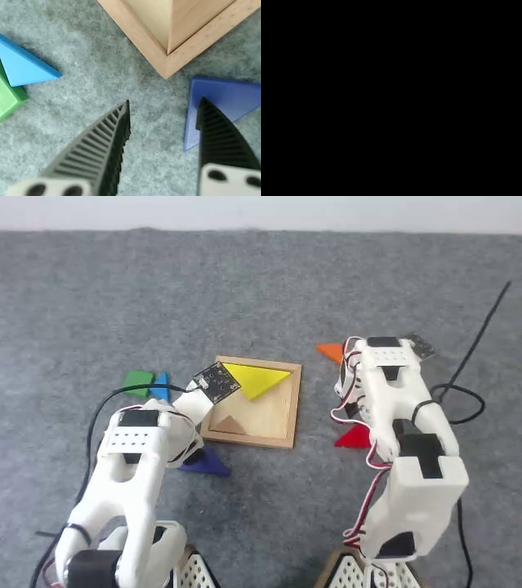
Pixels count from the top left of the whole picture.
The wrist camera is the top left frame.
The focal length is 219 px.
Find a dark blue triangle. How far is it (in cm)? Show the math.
Pixel: (234, 96)
Edge pixels: (208, 76), (234, 121)
Size in pixels = √((234 - 208)² + (121 - 76)²) = 52 px
Actual size ≈ 3.0 cm
Distance from the camera = focal length × actual size / size in pixels = 219 × 3.0 / 52 = 12.6 cm
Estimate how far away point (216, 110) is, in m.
0.112
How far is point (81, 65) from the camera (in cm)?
13.1
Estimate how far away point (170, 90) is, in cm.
12.9
